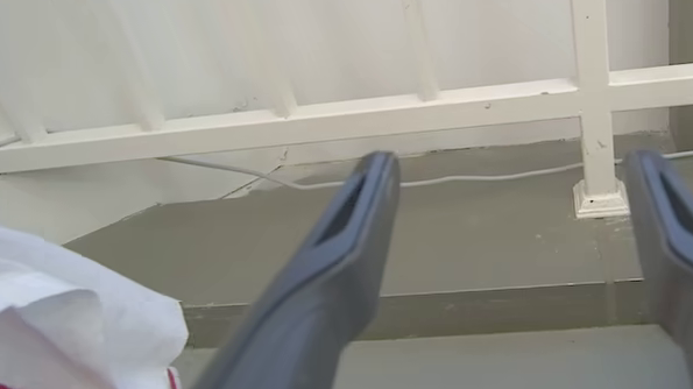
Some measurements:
Input: How far does the camera sit from pixel [558, 85]?
Output: Roughly 25.6in.
Input: how far behind pixel [419, 325], depth-wise, is pixel [437, 163]?
Output: Pixel [437, 163] is 8.3in farther back.
Input: What's the distance to pixel [268, 143] from the camera position?
Output: The depth is 31.1in.
Input: How far is it from pixel [396, 349] over to pixel [509, 370]?
Output: About 5.8in apart.
Input: What distance separates pixel [509, 370] from the camera?
Output: Roughly 25.6in from the viewpoint.
Input: How far does pixel [268, 143] sit from pixel [437, 163]?
Output: Around 11.3in, point to point.
